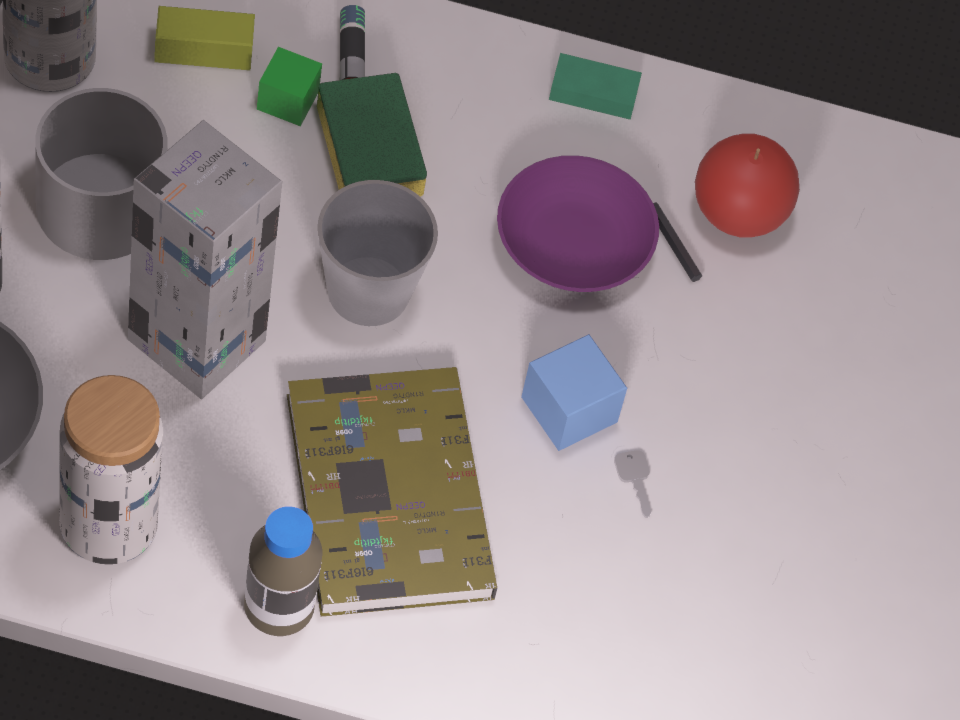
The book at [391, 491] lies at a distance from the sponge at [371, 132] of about 0.29m.
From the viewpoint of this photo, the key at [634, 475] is 2.29m away.
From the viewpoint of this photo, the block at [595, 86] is 2.44m away.
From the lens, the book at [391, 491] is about 2.24m away.
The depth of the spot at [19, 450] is 2.20m.
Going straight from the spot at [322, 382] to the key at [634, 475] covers 0.22m.
